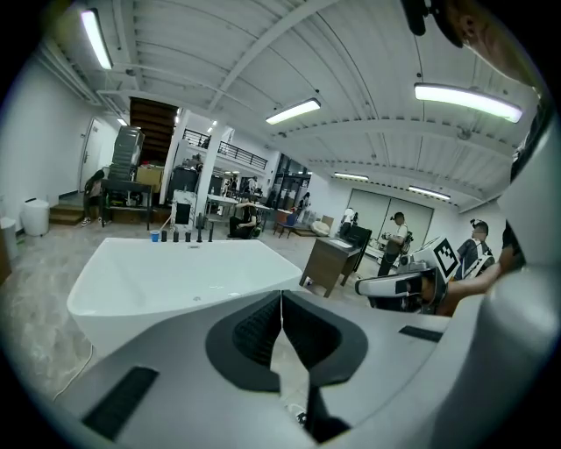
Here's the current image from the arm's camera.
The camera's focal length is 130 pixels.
Operator: Estimate the camera's range to the spot at column 221, row 227.
A) 16 ft
B) 10 ft
Robot: B
Operator: how far is the spot at column 174, row 313 from the spot at column 308, row 146 in real life
A) 29 ft
B) 7 ft
C) 61 ft
D) 14 ft
Robot: D
Operator: Q: distance between the spot at column 221, row 227 and the spot at column 356, row 142?
A) 7 ft
B) 12 ft
Robot: B
Operator: Using depth, how far is the spot at column 219, row 265 from the spot at column 394, row 226?
A) 9 ft
B) 18 ft
Robot: B
Operator: What depth would a depth sensor at the camera report for the spot at column 308, row 146?
A) 3 ft
B) 23 ft
C) 5 ft
D) 11 ft
Robot: D
Operator: What's the depth of the spot at column 254, row 112 in this frame?
A) 8 ft
B) 5 ft
Robot: A
Operator: What's the depth of the spot at column 394, row 226 in this frame?
A) 13 ft
B) 87 ft
C) 46 ft
D) 24 ft
Robot: A
